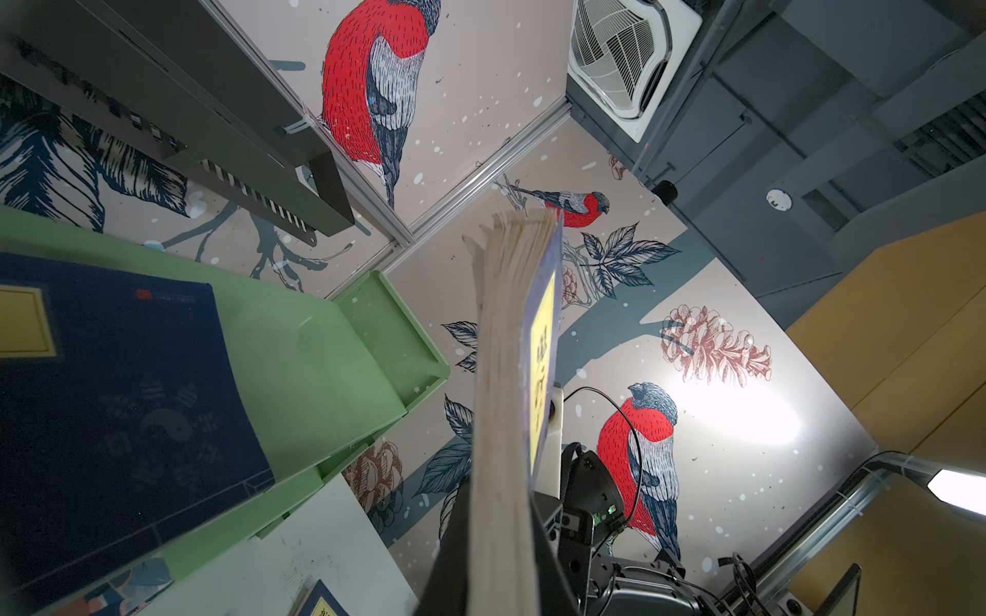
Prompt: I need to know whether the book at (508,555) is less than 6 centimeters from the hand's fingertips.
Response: Yes

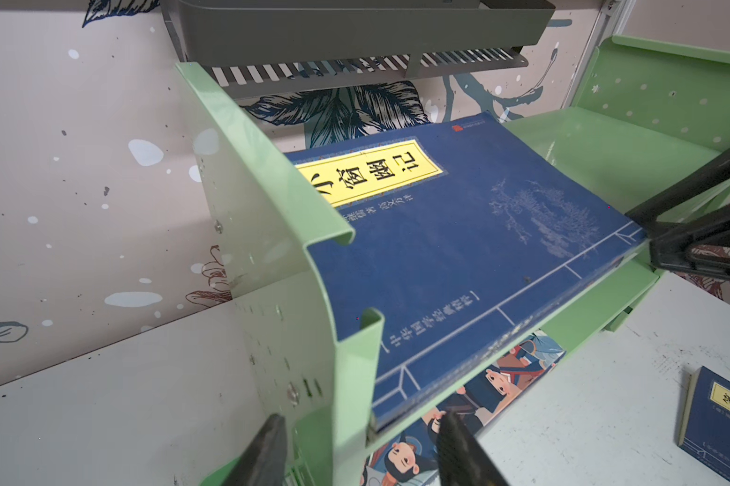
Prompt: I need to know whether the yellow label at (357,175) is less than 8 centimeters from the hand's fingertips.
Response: No

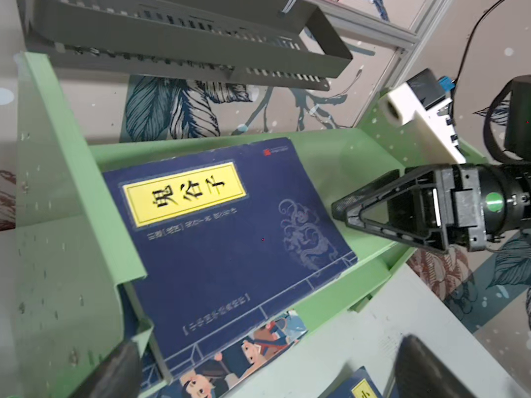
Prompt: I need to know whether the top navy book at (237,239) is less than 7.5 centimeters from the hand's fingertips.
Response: No

